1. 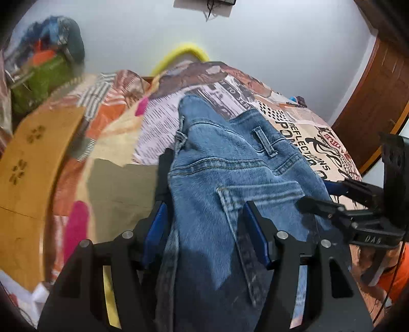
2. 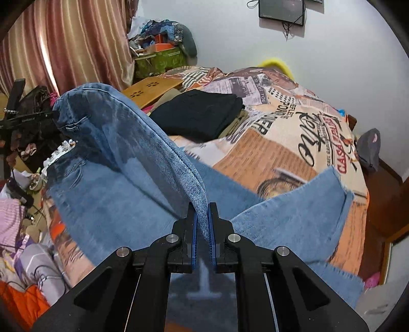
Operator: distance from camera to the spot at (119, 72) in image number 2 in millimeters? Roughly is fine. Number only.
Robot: 1359
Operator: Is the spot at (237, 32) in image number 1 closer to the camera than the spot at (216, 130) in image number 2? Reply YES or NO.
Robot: NO
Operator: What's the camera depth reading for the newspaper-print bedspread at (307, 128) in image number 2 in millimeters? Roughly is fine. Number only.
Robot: 364
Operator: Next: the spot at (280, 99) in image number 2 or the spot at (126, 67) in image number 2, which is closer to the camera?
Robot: spot at (280, 99) in image number 2
